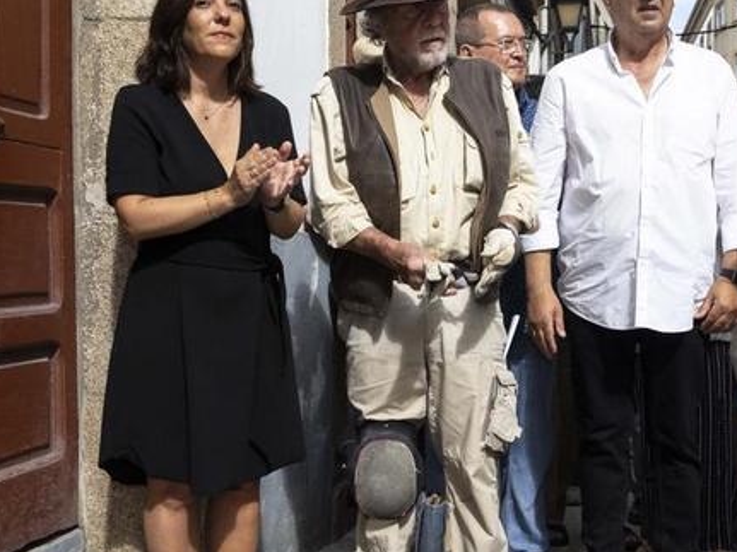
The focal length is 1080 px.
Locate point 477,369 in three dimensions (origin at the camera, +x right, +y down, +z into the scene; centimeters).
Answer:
(31, 27, 307)

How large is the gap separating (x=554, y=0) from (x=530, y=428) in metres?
8.73

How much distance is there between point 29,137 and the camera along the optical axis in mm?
3028

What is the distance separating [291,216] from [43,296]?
2.48 feet

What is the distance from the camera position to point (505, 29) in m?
4.56

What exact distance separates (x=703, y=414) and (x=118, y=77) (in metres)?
2.29

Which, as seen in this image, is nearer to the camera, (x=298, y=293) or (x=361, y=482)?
(x=361, y=482)

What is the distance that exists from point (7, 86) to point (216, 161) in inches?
23.6

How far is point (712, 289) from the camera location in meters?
3.23

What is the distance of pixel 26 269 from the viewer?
3.04 metres

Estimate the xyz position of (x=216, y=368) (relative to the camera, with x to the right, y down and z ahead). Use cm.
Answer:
(-38, 23, 282)

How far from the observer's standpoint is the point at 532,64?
18.8 metres

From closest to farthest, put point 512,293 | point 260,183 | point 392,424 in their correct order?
point 260,183, point 392,424, point 512,293

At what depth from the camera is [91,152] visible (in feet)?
10.6

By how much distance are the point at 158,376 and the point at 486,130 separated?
112 centimetres

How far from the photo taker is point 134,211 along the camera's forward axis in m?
2.73

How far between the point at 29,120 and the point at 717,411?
8.15 ft

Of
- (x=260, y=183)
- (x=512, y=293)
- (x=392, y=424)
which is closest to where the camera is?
(x=260, y=183)

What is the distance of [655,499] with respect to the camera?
3602 millimetres

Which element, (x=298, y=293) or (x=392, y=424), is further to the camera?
(x=298, y=293)

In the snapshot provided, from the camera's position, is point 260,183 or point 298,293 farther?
point 298,293

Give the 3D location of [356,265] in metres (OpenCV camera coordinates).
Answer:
(-0.03, -0.03, 3.09)

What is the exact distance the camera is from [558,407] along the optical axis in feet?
15.0
